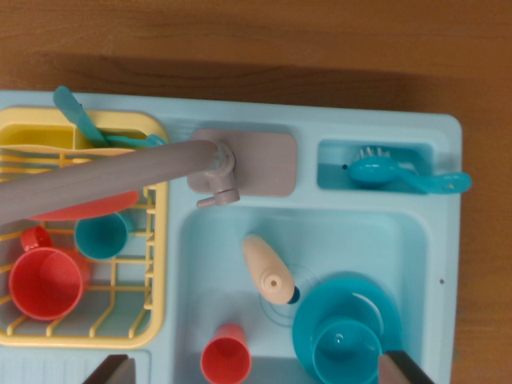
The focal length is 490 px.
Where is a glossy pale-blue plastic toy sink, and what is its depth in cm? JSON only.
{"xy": [436, 241], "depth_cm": 39.0}
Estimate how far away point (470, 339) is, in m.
0.49
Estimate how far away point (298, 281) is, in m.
0.45
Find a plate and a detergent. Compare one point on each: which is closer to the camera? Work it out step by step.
Plate: pixel (311, 314), depth ≈ 43.5 cm
Detergent: pixel (266, 268), depth ≈ 36.5 cm
Compare the depths: 36.5 < 43.5
Answer: detergent
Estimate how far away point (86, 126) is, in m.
0.37
